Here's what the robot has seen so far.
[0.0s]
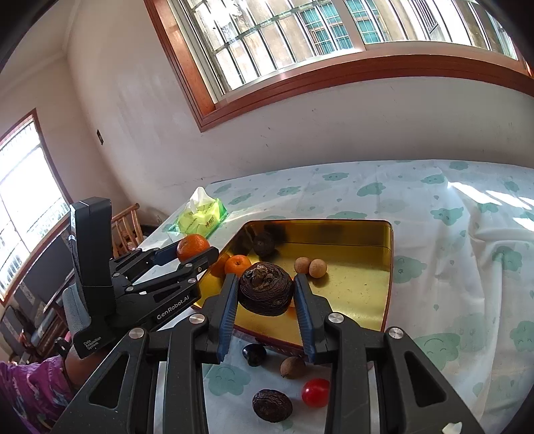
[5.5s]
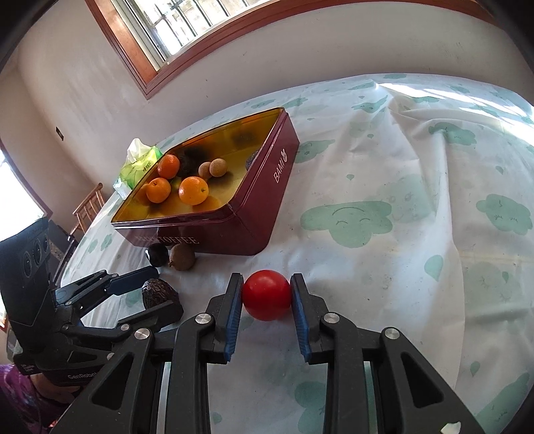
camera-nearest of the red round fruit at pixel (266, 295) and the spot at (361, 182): The red round fruit at pixel (266, 295).
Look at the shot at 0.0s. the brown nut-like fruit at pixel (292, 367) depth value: 161 mm.
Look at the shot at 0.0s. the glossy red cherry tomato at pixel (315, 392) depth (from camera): 129 mm.
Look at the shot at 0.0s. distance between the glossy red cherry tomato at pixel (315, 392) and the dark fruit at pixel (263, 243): 238 mm.
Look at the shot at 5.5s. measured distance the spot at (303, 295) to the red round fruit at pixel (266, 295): 20 mm.
